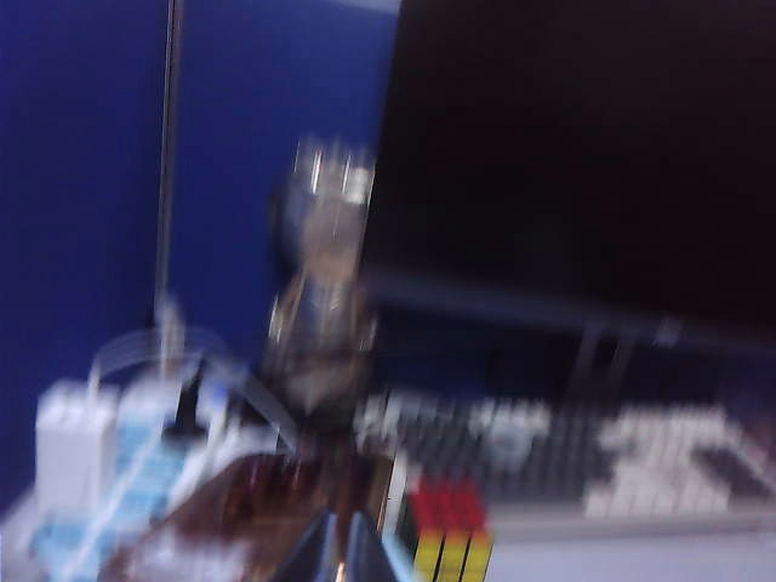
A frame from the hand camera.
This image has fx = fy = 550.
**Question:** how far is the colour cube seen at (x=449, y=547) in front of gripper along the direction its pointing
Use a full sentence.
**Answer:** Projected onto the approach axis, the distance from the fingertips to the colour cube seen at (x=449, y=547) comes to 7.3 inches.

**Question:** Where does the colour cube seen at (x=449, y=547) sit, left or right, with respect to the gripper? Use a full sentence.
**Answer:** With the gripper as reference, the colour cube seen at (x=449, y=547) sits to the right.

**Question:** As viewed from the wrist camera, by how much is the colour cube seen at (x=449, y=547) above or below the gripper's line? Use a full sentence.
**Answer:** In the end effector frame, the vertical misalignment between the approach axis and the colour cube seen at (x=449, y=547) is 10.3 inches down.

